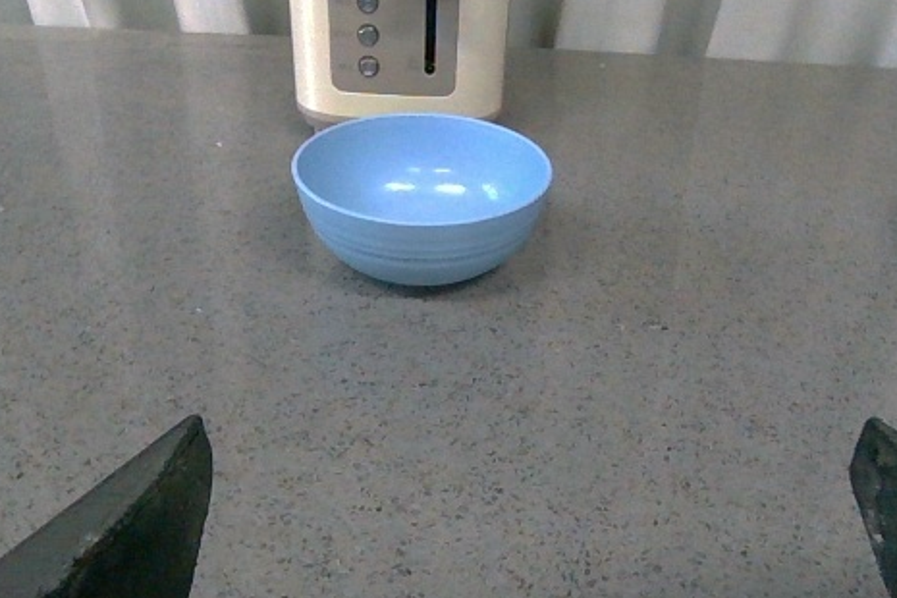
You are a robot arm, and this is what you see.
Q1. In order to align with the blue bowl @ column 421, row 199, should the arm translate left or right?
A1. left

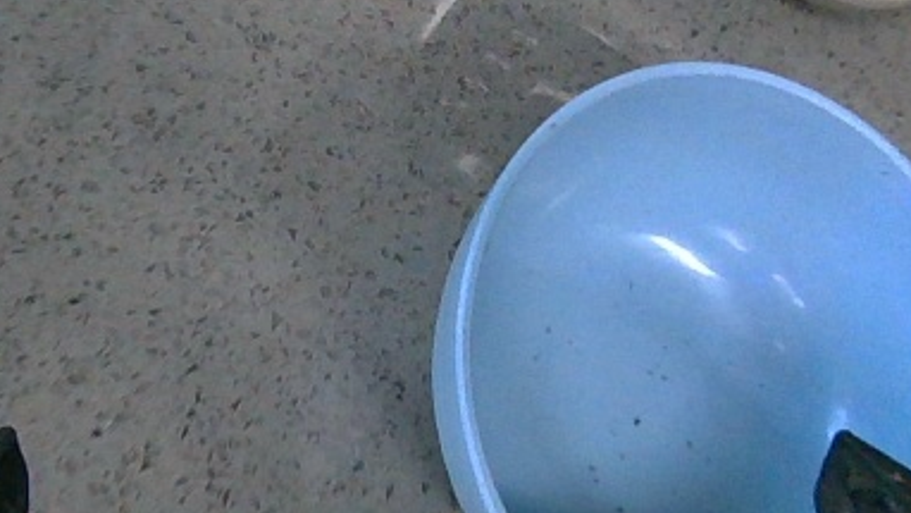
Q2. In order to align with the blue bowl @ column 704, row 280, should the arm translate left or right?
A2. right

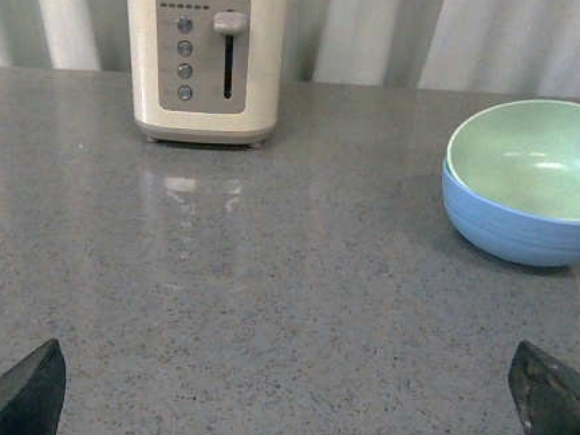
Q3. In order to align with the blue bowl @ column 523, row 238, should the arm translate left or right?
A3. right

